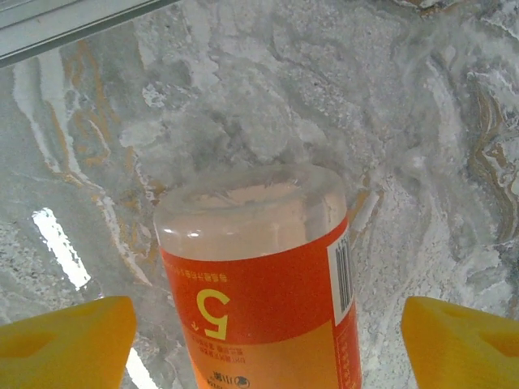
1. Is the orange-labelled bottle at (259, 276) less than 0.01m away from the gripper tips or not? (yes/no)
No.
